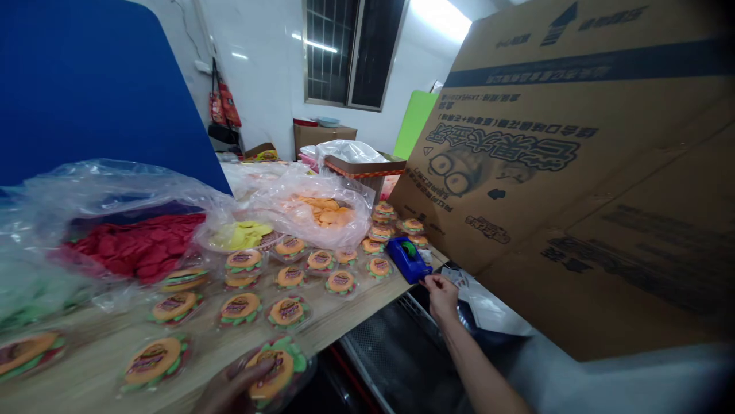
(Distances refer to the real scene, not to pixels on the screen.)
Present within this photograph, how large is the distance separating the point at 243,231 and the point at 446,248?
0.624 m

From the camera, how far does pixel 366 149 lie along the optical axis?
67.4cm

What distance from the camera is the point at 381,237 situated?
525mm

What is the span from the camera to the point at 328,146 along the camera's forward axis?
695 millimetres

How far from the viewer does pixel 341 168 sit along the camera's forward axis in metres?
0.567

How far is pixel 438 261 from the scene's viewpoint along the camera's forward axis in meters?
0.552

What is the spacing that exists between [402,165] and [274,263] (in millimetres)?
553

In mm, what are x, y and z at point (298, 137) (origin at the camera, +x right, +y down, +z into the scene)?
(-590, -888, 1741)

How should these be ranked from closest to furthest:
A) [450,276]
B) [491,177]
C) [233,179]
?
[491,177] → [233,179] → [450,276]

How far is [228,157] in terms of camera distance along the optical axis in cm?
125.9

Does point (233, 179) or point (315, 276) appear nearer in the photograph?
point (315, 276)

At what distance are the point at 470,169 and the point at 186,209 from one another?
2.799 feet

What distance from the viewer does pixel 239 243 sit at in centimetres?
49.1

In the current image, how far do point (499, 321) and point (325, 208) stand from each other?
0.818m

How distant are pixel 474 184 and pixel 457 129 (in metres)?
0.209

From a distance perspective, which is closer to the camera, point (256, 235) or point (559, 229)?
point (559, 229)

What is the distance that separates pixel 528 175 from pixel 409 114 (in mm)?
777

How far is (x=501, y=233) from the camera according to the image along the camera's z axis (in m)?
0.438

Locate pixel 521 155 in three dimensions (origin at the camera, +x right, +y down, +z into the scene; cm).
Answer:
(34.6, -14.5, 38.2)

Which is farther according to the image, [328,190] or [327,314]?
[328,190]

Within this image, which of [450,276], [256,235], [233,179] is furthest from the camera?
[450,276]

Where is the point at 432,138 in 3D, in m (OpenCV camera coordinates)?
(0.233, -0.285, 0.569)

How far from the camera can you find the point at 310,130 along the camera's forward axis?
1723mm
